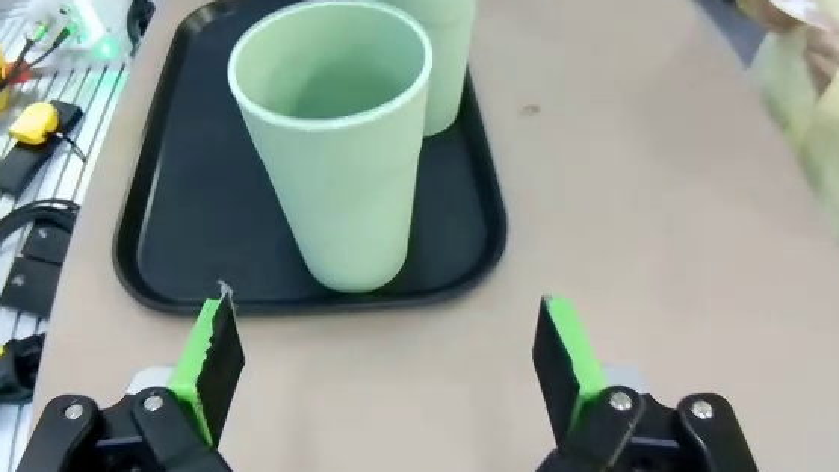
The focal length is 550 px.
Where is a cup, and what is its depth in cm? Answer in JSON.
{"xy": [330, 73], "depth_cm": 28.3}
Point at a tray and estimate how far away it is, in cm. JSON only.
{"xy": [201, 223], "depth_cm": 36.9}
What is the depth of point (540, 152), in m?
0.40
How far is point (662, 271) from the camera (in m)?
0.33
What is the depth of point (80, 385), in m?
0.29
